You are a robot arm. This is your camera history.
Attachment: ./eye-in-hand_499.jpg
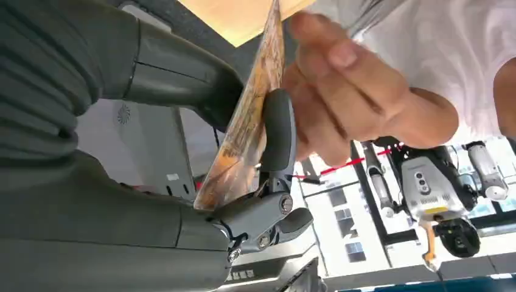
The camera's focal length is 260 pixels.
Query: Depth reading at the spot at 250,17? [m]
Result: 0.51 metres
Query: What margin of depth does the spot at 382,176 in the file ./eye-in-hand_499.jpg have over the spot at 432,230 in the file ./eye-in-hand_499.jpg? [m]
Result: 0.27 metres
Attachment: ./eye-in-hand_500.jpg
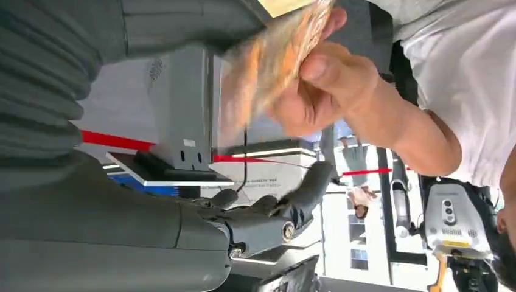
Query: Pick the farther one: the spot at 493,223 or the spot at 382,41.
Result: The spot at 493,223
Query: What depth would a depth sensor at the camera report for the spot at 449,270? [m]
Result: 1.53 metres
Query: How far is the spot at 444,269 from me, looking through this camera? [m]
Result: 1.43 metres
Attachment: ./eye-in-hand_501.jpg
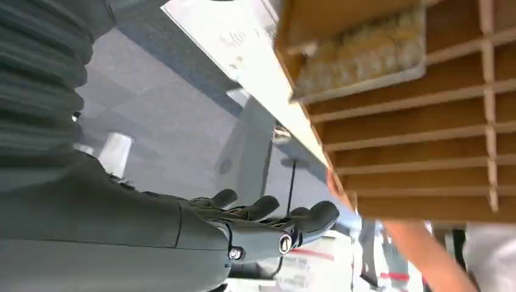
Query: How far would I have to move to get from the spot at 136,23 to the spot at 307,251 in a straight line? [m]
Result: 5.32 metres
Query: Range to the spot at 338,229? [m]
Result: 5.61 metres
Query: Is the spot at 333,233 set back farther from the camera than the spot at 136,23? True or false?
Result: True
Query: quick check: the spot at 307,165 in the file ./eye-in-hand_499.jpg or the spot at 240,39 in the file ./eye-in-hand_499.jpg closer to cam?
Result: The spot at 240,39 in the file ./eye-in-hand_499.jpg
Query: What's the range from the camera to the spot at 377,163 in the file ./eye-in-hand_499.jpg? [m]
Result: 1.85 metres
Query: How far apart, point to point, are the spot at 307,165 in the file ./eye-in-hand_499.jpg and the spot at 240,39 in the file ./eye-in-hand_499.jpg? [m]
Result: 3.20 metres
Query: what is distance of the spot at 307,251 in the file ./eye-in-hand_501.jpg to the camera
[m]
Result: 5.51 metres
